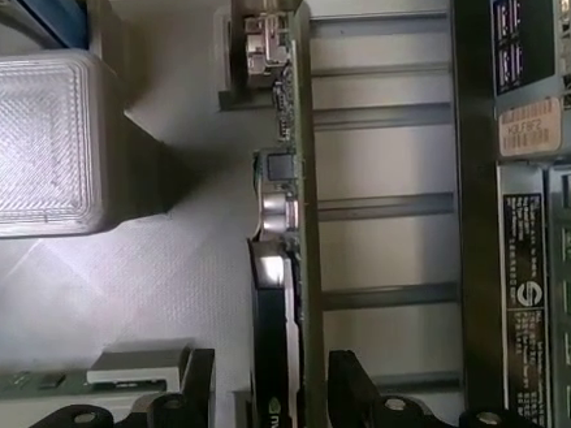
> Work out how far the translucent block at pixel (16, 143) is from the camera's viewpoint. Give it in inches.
3 inches
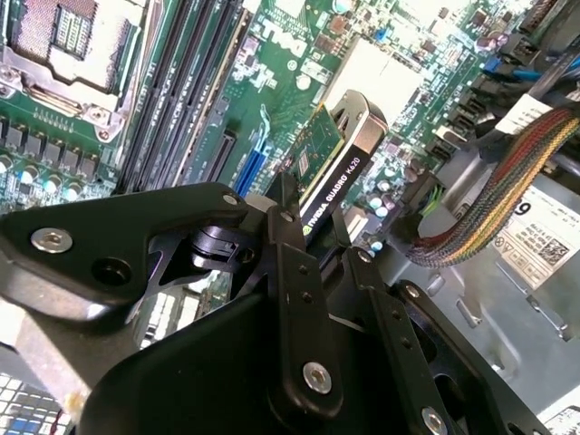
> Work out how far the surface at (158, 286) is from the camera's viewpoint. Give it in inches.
4 inches
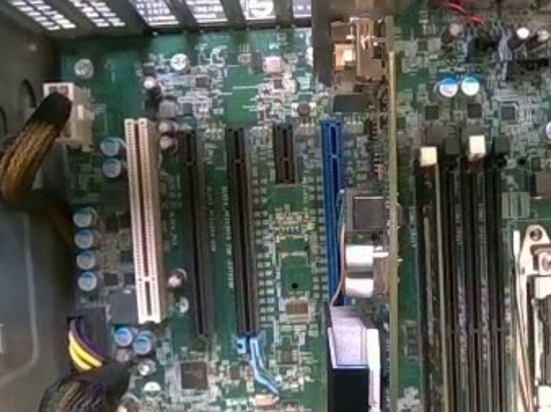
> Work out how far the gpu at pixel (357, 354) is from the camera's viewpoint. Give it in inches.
6 inches
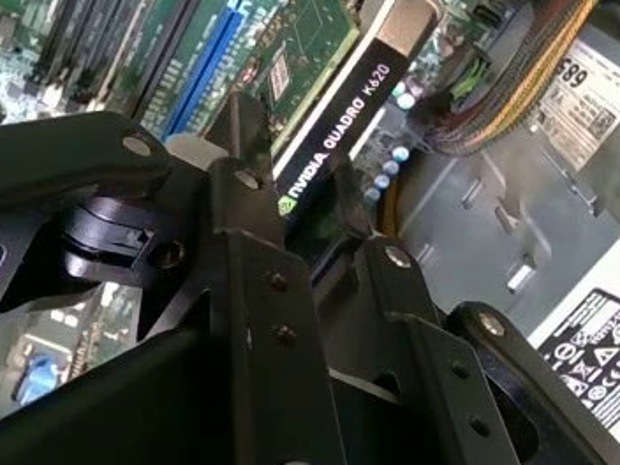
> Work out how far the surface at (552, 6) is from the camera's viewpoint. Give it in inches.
10 inches
